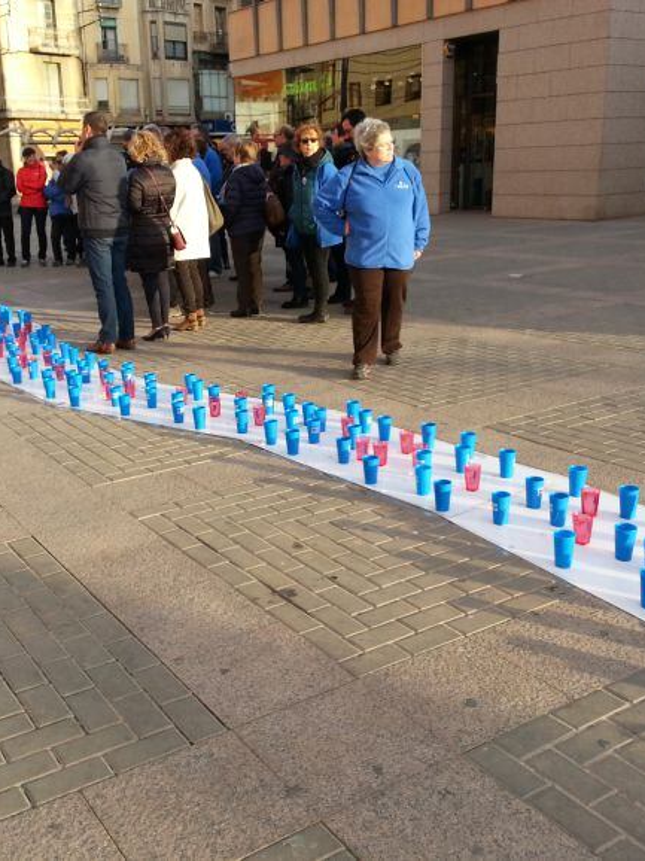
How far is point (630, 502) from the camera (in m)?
4.426
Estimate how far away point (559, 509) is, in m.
4.332
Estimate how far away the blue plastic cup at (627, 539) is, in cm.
400.0
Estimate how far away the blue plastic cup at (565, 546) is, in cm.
396.7
